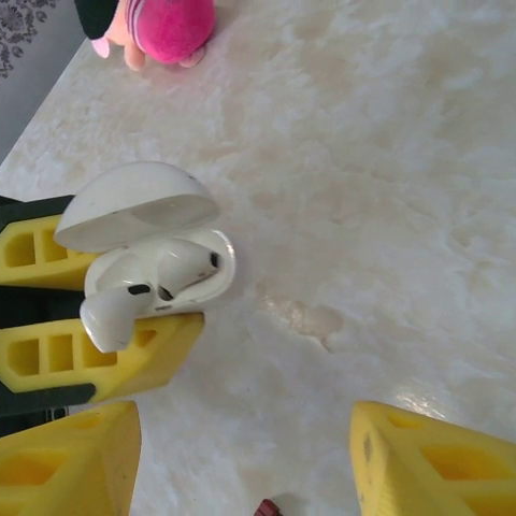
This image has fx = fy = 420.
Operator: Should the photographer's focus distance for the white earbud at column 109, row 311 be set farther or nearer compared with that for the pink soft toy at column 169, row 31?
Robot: nearer
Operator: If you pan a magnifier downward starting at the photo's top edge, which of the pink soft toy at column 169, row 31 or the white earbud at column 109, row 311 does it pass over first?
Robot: the pink soft toy
